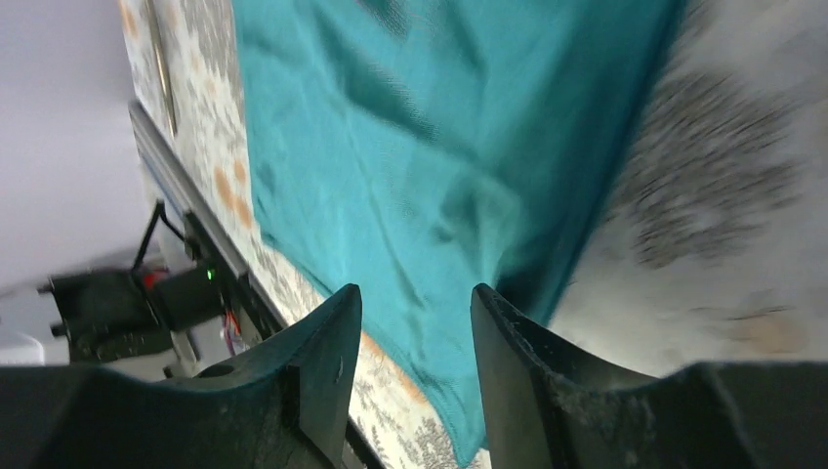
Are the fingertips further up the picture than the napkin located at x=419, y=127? no
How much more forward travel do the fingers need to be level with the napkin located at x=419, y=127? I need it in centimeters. 5.7
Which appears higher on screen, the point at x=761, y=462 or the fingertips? the fingertips
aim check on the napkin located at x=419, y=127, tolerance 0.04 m yes
